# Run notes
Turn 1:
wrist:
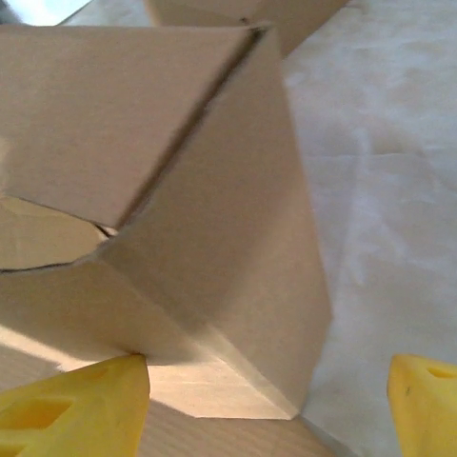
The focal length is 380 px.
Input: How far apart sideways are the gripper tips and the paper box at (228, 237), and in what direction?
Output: Left 0.8 cm
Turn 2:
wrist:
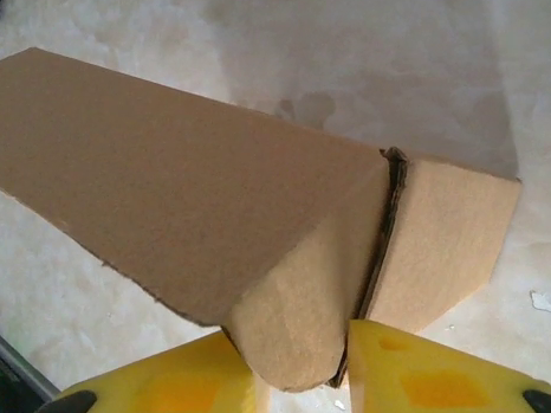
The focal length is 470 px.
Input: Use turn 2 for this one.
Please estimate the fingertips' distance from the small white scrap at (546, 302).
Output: 16.1 cm
